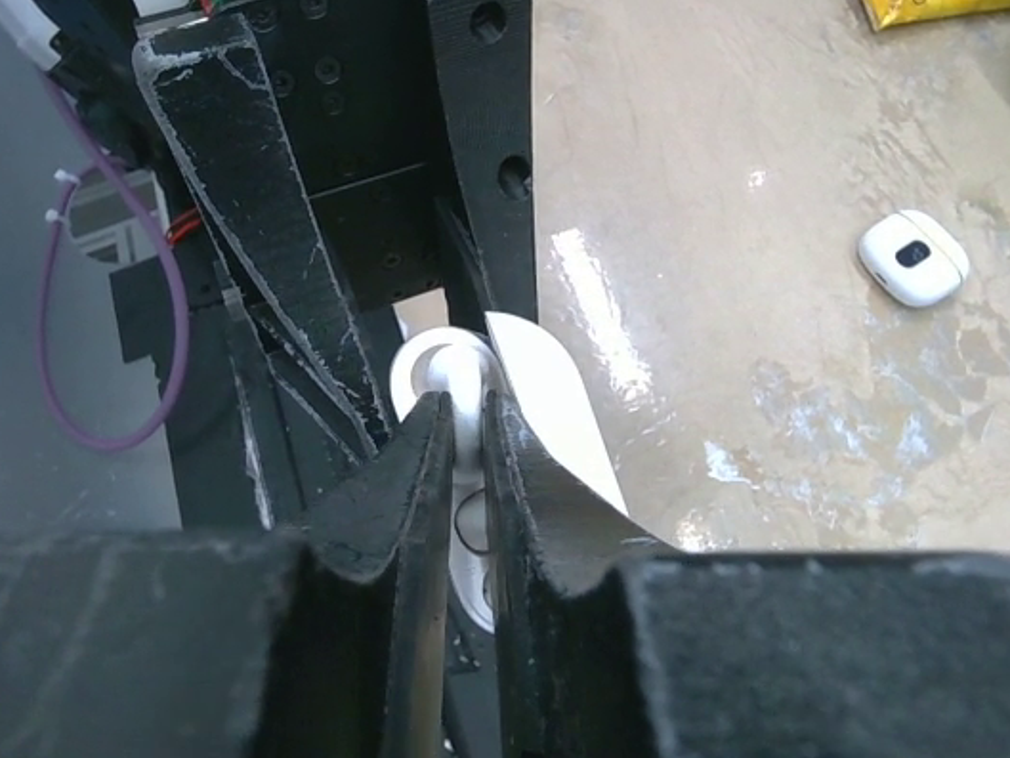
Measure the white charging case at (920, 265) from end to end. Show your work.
True size ~ 5.2 cm
Endpoints: (881, 221), (947, 295)
Size in pixels = sqrt((947 - 881)**2 + (295 - 221)**2) = 99 px
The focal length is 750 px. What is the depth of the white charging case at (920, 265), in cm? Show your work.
Distance = focal length * true size / size in pixels = 750 * 5.2 / 99 = 39.4 cm
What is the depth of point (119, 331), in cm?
46.6
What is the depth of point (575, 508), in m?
0.087
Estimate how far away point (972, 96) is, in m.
0.463
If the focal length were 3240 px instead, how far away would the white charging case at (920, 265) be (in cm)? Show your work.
Distance = focal length * true size / size in pixels = 3240 * 5.2 / 99 = 170.2 cm
